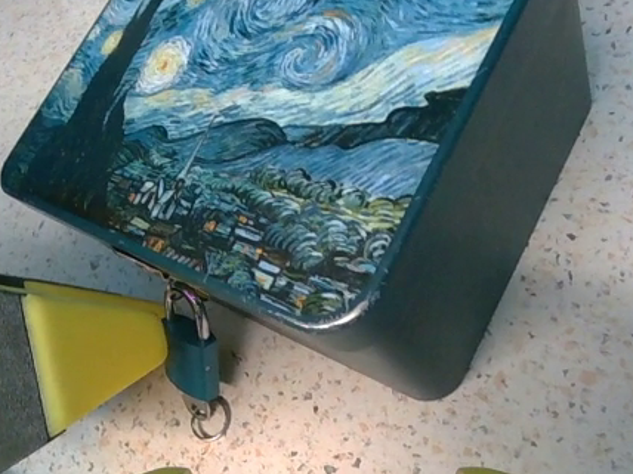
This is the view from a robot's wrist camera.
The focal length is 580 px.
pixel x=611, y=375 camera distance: 6.2 inches
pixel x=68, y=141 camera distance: 8.1 inches
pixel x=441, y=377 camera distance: 6.4 inches
